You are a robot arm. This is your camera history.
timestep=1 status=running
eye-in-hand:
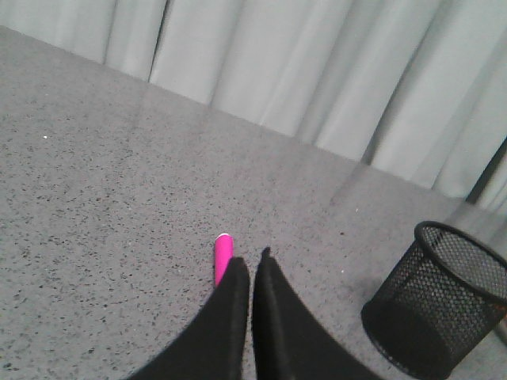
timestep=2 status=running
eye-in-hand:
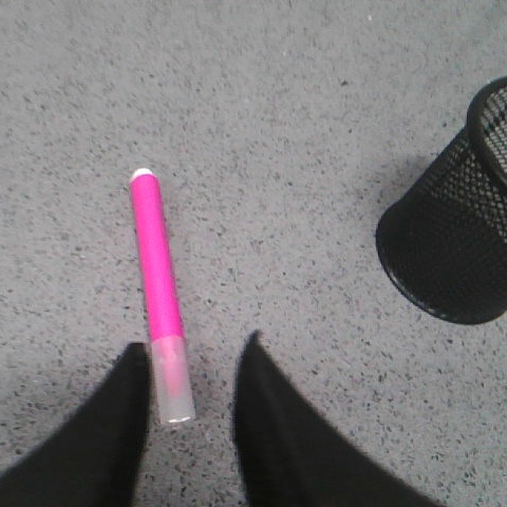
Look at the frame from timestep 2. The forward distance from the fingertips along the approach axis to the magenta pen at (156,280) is 0.13 metres.
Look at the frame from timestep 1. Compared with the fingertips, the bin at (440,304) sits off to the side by 0.14 metres to the right.
